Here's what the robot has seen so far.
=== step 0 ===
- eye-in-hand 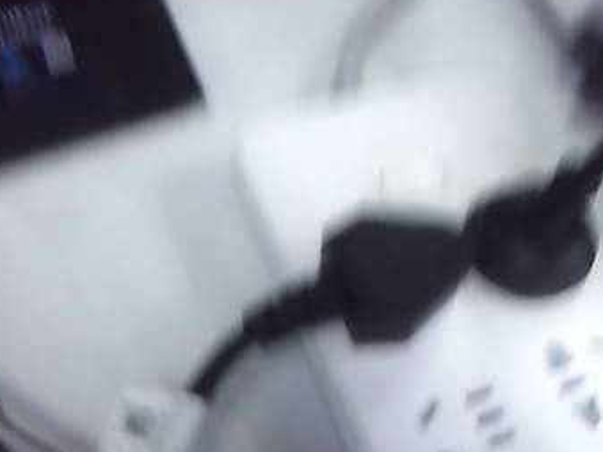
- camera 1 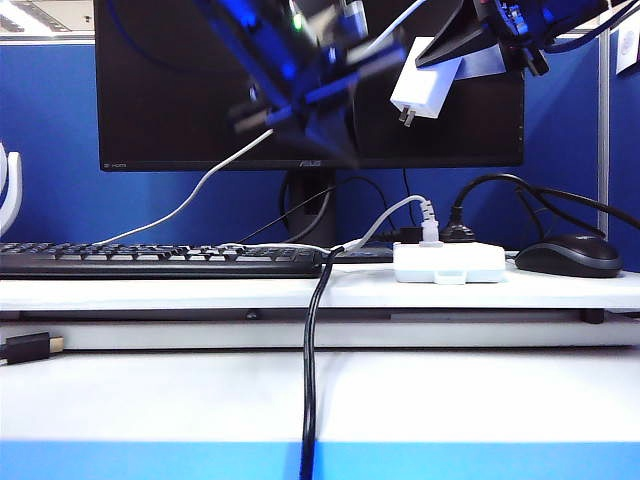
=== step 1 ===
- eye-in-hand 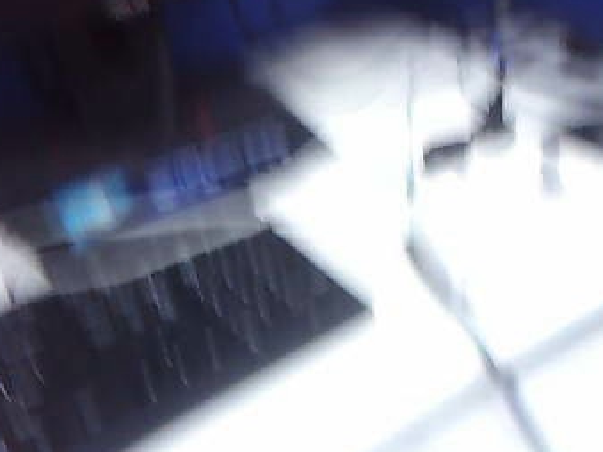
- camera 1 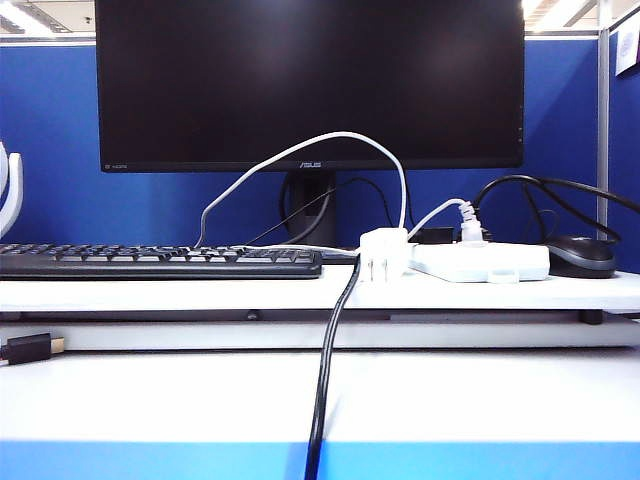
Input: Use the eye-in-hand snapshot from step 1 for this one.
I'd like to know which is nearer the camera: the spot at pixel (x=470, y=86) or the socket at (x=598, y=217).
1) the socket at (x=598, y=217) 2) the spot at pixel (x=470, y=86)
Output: 1)
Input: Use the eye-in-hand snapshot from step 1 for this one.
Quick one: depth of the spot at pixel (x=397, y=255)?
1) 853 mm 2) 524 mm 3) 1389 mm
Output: 2)
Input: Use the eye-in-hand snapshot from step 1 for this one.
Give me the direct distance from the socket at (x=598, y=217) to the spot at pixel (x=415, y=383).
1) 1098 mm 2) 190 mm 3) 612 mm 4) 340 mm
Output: 2)
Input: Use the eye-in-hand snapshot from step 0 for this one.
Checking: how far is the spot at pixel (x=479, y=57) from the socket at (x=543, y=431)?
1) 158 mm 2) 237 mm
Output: 1)
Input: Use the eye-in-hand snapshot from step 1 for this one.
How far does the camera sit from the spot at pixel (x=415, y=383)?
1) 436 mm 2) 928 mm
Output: 1)
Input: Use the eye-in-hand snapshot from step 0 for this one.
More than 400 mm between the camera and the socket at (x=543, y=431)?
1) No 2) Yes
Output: 1)
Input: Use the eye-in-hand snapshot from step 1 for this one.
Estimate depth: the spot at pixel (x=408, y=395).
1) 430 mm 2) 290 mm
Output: 1)
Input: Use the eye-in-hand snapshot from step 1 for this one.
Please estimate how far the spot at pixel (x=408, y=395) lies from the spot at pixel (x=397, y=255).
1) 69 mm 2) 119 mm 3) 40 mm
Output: 2)
